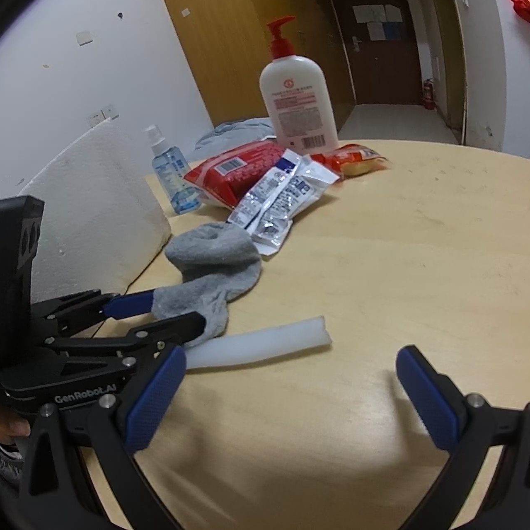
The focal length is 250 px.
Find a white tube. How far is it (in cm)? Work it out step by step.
Pixel: (261, 343)
Opposite edges: (254, 331), (260, 360)
Size in the image = √((260 − 254)² + (360 − 331)²) = 30 px
Actual size ≈ 1.8 cm
Depth = focal length × actual size / size in the image = 250 × 1.8 / 30 = 15.0 cm
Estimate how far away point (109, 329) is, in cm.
20.5
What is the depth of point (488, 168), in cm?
22.4
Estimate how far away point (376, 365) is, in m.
0.13
